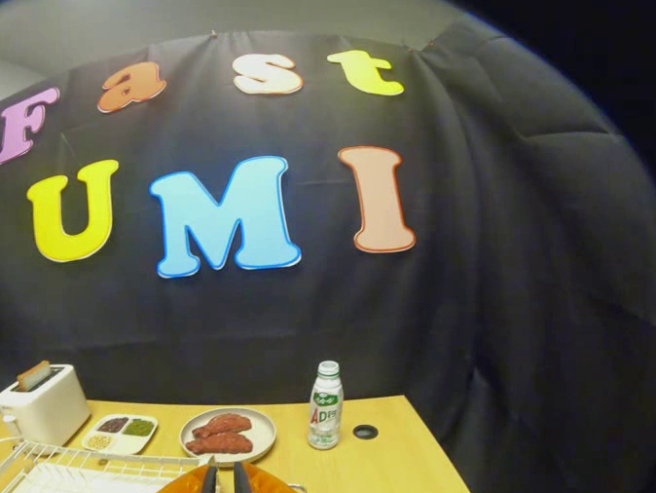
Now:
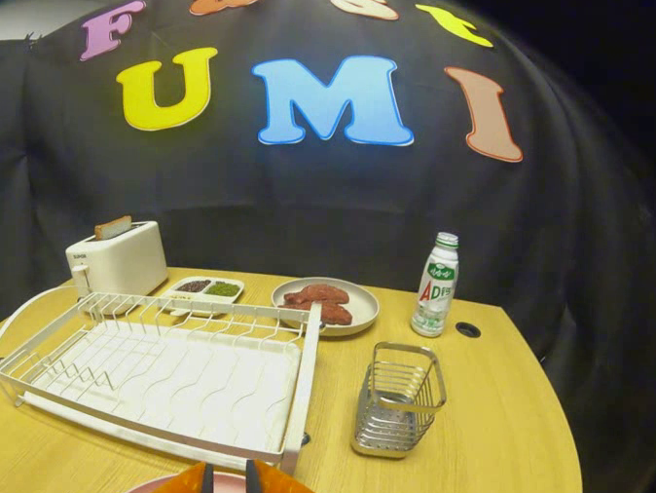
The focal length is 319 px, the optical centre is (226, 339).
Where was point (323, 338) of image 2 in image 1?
[226, 470]
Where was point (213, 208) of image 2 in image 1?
[122, 342]
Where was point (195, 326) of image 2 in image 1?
[115, 471]
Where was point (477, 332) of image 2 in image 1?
[375, 432]
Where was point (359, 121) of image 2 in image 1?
[249, 243]
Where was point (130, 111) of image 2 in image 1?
[41, 238]
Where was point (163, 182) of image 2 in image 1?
[74, 317]
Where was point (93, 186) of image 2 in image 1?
[14, 316]
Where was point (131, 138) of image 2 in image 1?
[45, 265]
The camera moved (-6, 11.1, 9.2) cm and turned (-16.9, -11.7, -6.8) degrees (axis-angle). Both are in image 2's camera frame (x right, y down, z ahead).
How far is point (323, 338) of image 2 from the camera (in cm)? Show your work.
In image 1: (226, 470)
Lens distortion: too large to triangulate
Estimated depth ≈ 50.5 cm
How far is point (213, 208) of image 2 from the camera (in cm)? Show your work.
In image 1: (122, 342)
Lens distortion: too large to triangulate
Estimated depth ≈ 70.9 cm
